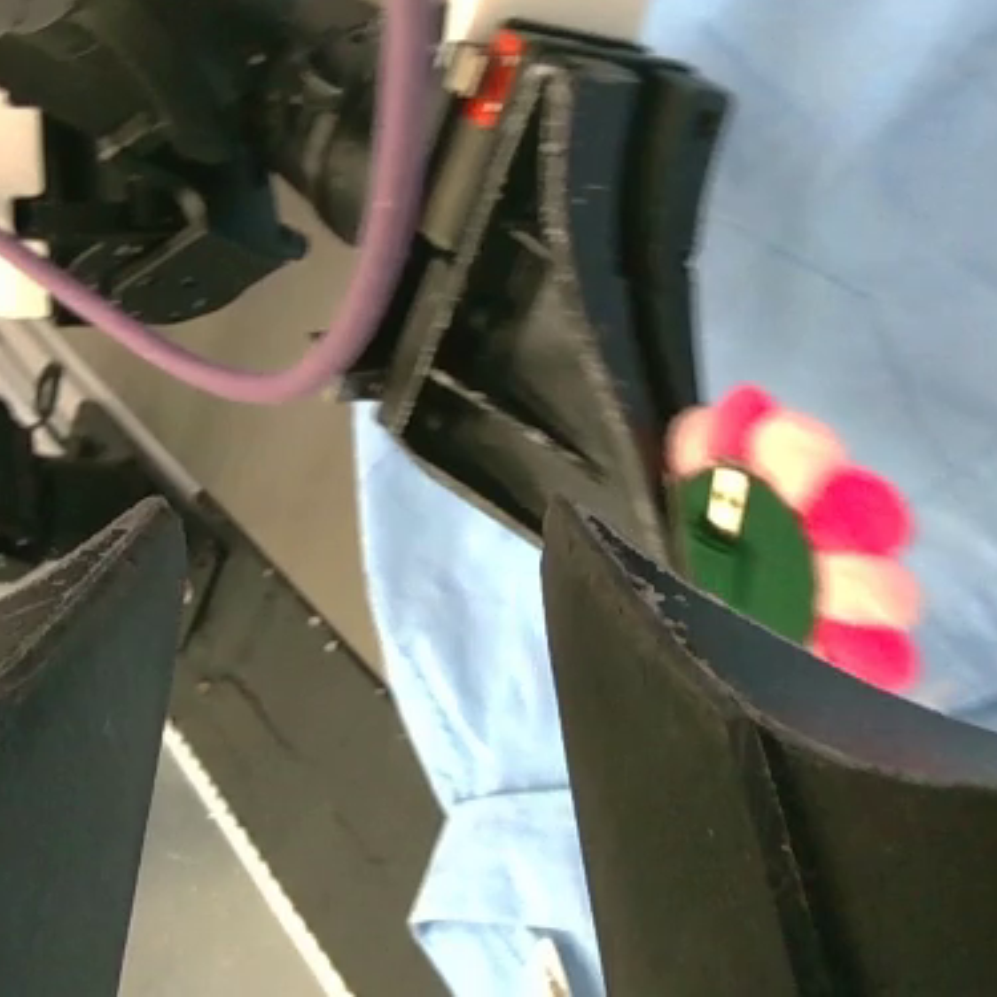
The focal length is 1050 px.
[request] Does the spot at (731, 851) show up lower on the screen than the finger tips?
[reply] yes
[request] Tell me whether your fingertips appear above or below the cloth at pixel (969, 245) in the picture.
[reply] below
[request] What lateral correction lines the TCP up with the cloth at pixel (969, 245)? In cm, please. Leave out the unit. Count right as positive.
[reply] 17.8
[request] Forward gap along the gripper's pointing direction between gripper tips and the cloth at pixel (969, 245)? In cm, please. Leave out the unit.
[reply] 14.5
